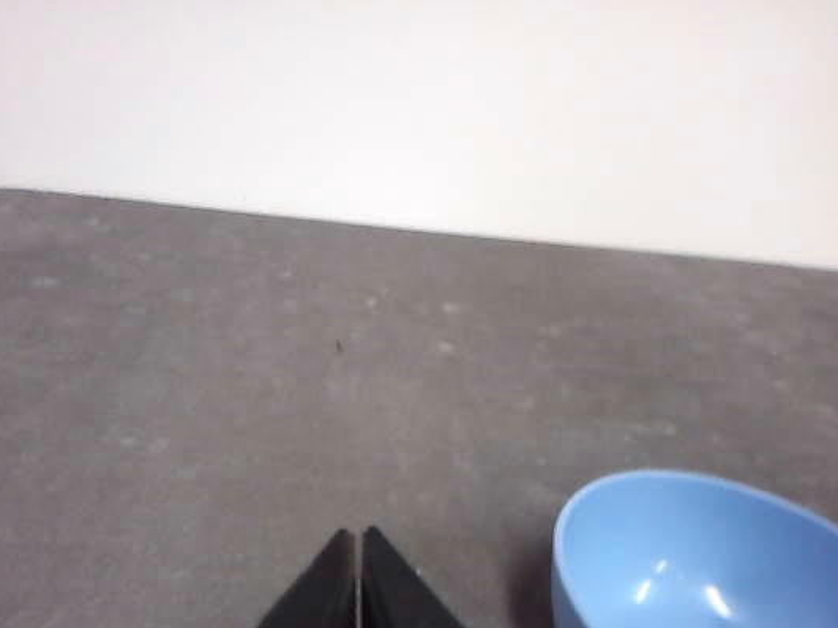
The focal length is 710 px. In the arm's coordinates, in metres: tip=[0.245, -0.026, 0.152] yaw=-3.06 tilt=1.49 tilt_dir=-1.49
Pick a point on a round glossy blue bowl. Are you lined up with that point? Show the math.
Round glossy blue bowl: at (706, 609)
Going straight down, the gripper lands: below the picture
Gap right in the picture ~ 0.154 m
Gap up in the picture ~ 0.129 m
Picture right, in the arm's axes = (cos(yaw), sin(yaw)) = (cos(-3.06), sin(-3.06)) = (-0.997, -0.082)
Picture up, in the arm's axes = (-sin(yaw), cos(yaw)) = (0.082, -0.997)
Move = gap right * picture right + gap up * picture up = 0.154 * (-0.997, -0.082) + 0.129 * (0.082, -0.997) = (-0.143, -0.141) m
New position = tip + move = (0.245, -0.026) + (-0.143, -0.141) = (0.102, -0.167) m
Distance to move = sqrt((-0.143)**2 + (-0.141)**2) = 0.201 m
Lined up (within 0.02 m)? 0.201 >= 0.02, so no
